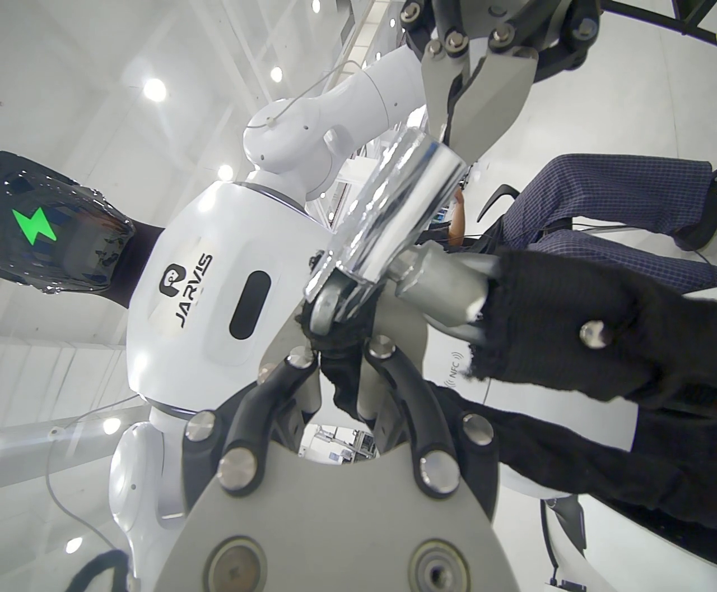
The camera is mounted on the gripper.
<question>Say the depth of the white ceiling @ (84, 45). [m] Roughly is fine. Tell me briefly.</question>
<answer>Depth: 2.3 meters.</answer>
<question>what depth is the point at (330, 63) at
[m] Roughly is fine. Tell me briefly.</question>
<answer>Looks like 5.4 meters.</answer>
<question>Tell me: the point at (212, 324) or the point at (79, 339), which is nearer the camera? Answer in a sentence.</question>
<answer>The point at (212, 324) is the nearer one.</answer>
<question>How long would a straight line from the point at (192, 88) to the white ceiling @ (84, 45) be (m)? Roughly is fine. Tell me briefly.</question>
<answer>Somewhere around 1.2 meters.</answer>
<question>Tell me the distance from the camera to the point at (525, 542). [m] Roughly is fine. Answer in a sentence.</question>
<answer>Its depth is about 1.1 meters.</answer>
